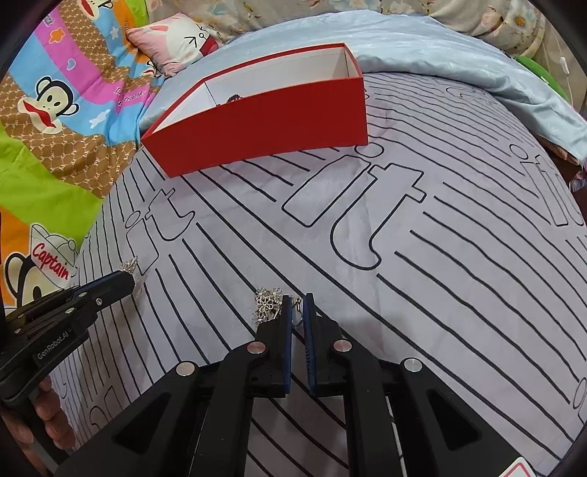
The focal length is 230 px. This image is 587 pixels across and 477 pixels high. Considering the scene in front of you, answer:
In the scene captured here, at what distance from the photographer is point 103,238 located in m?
0.225

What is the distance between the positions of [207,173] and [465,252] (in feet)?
0.780

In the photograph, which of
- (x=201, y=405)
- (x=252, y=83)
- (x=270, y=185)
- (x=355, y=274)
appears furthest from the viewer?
(x=252, y=83)

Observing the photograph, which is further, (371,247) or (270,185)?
(270,185)

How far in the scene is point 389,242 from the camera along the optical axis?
13.2cm

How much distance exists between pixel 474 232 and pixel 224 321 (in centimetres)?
17.5

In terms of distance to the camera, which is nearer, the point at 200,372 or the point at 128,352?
the point at 200,372

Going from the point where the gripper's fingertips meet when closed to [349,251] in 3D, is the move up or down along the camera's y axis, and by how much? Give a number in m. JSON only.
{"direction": "up", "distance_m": 0.034}

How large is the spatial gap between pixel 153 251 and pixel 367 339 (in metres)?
0.191

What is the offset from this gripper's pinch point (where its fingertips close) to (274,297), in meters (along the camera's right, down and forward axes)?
(-0.013, -0.007, 0.003)

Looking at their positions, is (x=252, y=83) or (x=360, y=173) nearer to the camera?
(x=360, y=173)

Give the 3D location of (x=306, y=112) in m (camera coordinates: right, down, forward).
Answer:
(0.010, -0.107, 0.158)

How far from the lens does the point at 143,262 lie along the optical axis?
0.181 m

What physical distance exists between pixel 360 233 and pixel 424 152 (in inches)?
4.03

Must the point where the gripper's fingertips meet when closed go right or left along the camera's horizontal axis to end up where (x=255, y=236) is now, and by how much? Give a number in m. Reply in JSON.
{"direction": "left", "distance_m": 0.029}

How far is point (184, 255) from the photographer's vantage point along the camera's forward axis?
0.557 ft

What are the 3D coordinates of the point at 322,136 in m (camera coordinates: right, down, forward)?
(0.024, -0.095, 0.178)

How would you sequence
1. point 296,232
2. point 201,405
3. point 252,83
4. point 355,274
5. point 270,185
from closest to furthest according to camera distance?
1. point 201,405
2. point 355,274
3. point 296,232
4. point 270,185
5. point 252,83

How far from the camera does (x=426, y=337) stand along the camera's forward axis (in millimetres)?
100

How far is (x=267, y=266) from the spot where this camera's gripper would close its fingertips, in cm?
3.5

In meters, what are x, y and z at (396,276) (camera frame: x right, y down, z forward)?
(0.059, 0.017, 0.122)

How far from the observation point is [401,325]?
0.353ft

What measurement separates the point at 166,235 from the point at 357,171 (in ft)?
0.581

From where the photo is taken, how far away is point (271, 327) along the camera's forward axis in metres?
0.093

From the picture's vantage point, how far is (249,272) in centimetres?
14.8

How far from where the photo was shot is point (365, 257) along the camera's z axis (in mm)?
132

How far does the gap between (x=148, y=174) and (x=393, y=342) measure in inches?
13.61
